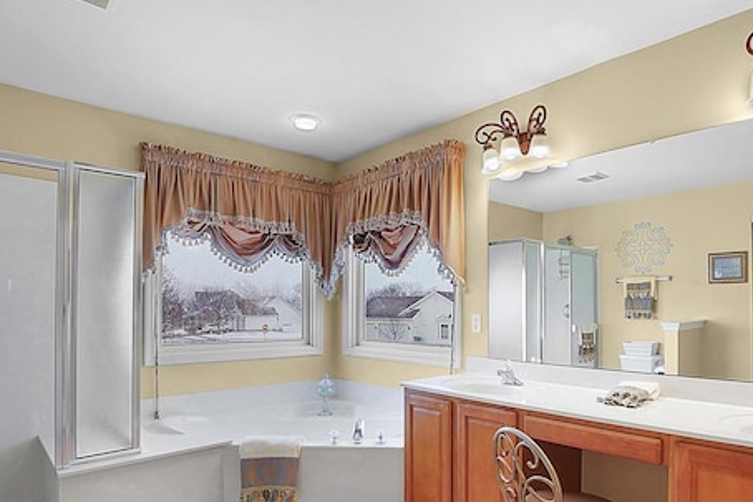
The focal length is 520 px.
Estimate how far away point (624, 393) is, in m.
2.236
